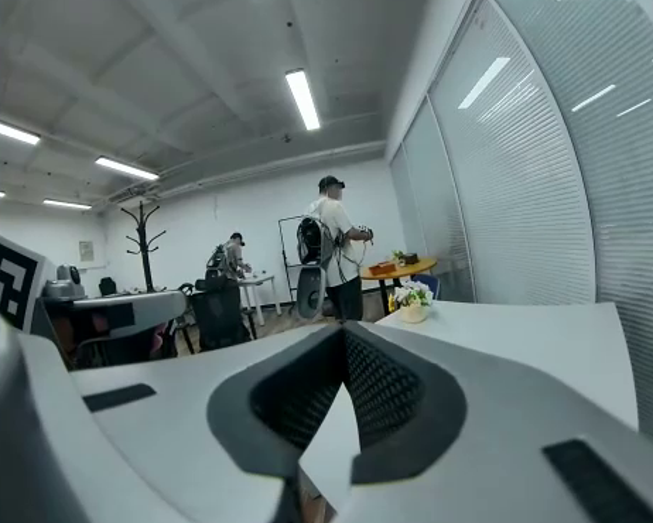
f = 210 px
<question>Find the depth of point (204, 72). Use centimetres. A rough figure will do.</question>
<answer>216</answer>
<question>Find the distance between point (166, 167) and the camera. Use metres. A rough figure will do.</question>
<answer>4.48</answer>
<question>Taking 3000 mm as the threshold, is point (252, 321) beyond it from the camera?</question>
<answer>No</answer>
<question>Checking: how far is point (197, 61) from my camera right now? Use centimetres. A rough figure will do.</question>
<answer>193</answer>
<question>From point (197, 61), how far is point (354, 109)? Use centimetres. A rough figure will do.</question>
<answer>297</answer>
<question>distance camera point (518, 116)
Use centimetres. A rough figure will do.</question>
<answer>70</answer>
